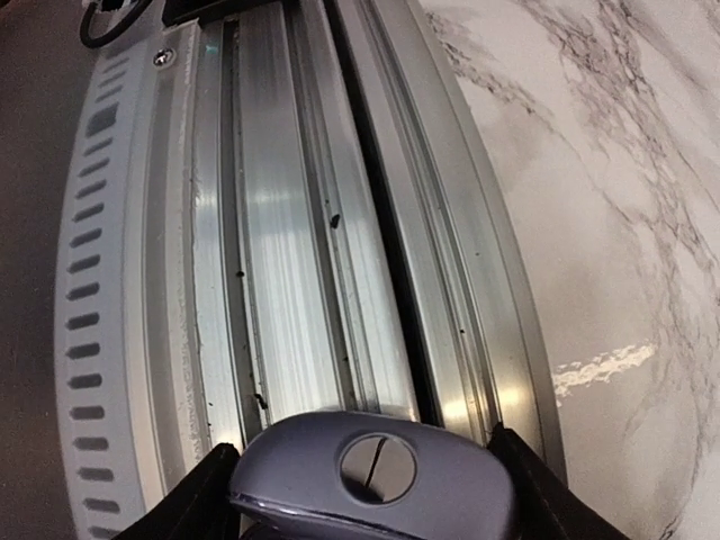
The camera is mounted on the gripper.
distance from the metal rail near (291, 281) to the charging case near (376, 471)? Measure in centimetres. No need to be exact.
Roughly 6 centimetres.
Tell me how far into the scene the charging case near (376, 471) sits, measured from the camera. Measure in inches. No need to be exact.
Roughly 3 inches.
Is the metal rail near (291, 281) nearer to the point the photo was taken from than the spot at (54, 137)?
Yes.
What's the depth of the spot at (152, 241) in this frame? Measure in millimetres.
Roughly 121 millimetres.
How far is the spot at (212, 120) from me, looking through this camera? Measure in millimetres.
Roughly 133 millimetres.
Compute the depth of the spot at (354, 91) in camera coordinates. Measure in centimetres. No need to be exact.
Roughly 13 centimetres.
